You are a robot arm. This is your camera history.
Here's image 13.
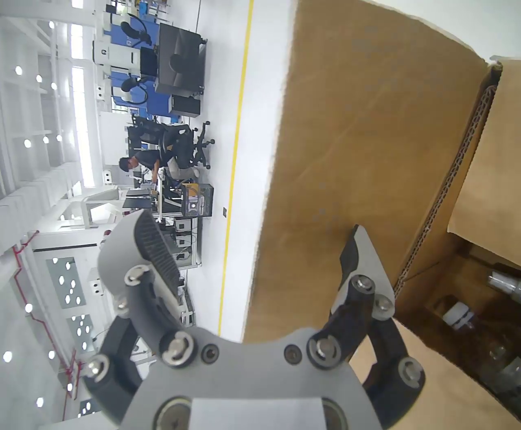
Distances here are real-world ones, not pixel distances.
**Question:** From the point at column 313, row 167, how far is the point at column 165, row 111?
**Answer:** 4.49 metres

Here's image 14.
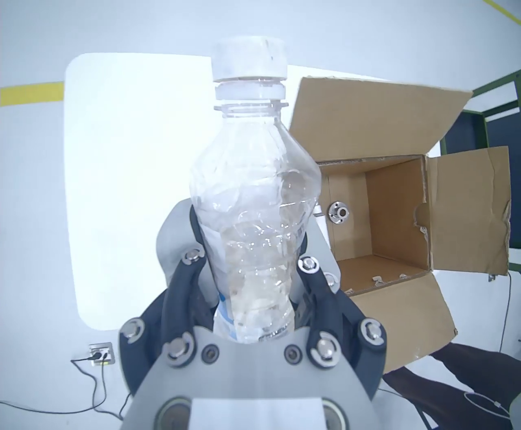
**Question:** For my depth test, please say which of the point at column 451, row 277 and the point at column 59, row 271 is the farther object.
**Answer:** The point at column 451, row 277

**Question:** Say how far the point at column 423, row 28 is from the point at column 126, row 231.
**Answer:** 2.38 metres

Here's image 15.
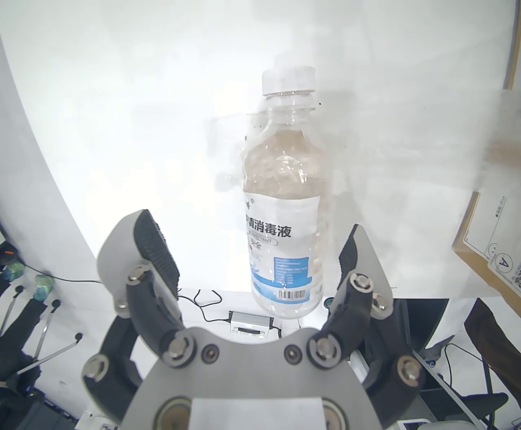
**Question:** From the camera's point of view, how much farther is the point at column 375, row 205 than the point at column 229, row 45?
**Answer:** 0.05 metres

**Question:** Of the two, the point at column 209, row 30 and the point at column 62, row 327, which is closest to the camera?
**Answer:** The point at column 209, row 30

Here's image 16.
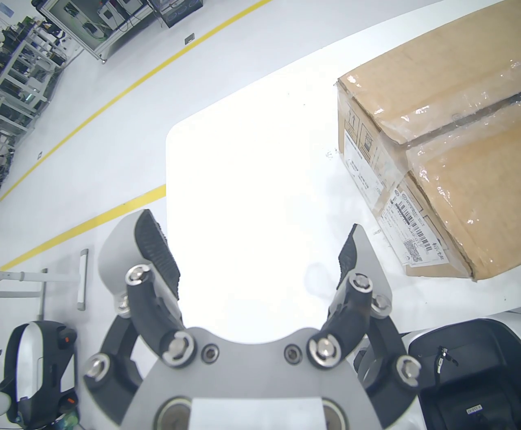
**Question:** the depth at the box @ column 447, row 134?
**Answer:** 0.15 metres

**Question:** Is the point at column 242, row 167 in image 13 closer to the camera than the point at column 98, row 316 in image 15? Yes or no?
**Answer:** No

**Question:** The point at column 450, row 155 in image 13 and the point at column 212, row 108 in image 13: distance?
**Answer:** 2.99 metres

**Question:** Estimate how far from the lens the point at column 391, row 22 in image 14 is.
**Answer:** 1.25 metres

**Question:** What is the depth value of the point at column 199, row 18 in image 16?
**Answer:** 1.85 metres

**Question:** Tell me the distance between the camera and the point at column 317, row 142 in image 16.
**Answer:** 0.38 metres

